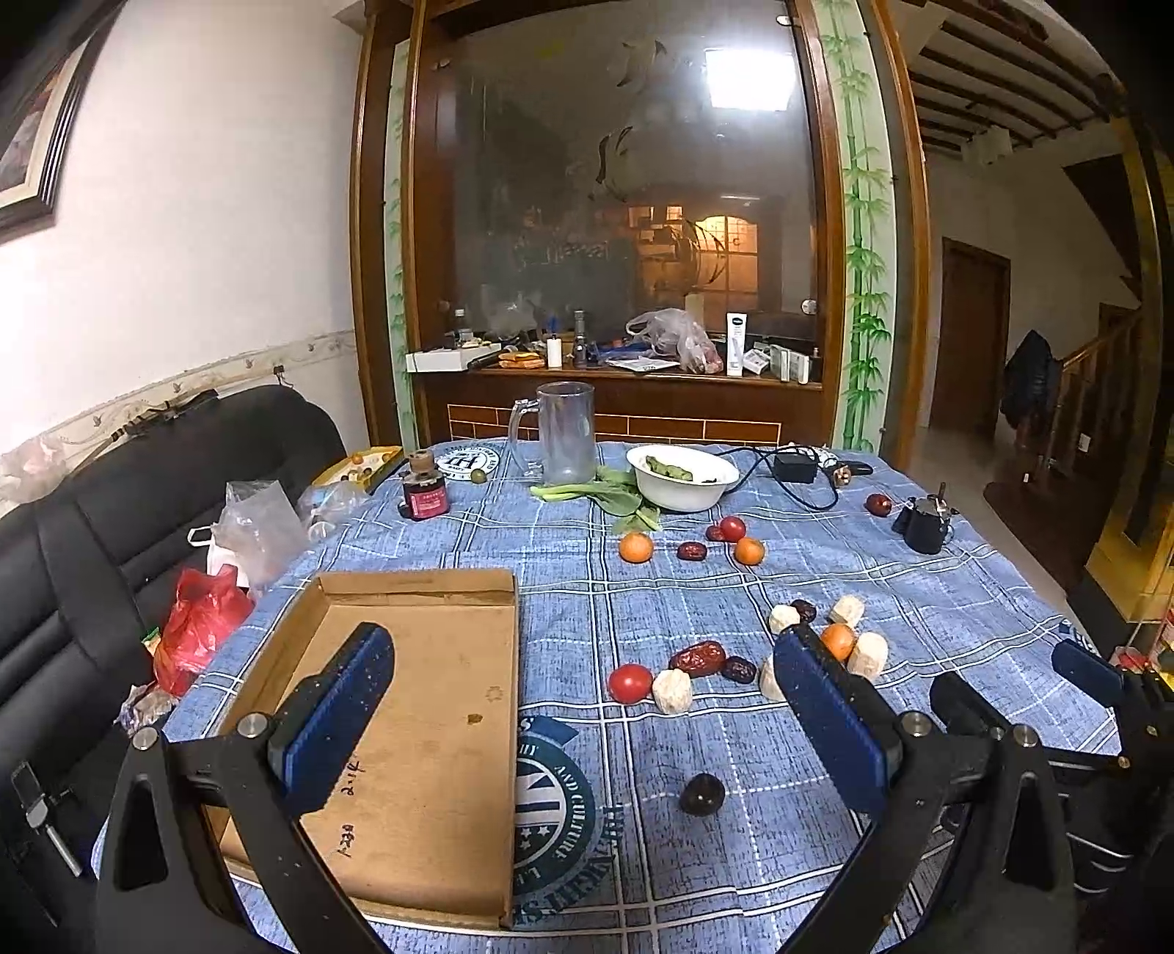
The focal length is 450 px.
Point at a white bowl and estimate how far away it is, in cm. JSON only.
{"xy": [666, 492], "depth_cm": 55.1}
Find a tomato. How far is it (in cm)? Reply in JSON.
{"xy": [629, 684], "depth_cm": 29.4}
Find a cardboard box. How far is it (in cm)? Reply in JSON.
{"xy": [425, 787], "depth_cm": 22.8}
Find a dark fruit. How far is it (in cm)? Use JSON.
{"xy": [703, 796], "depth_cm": 21.2}
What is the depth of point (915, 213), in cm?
74.5
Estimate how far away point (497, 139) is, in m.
1.097
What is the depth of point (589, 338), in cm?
128.9
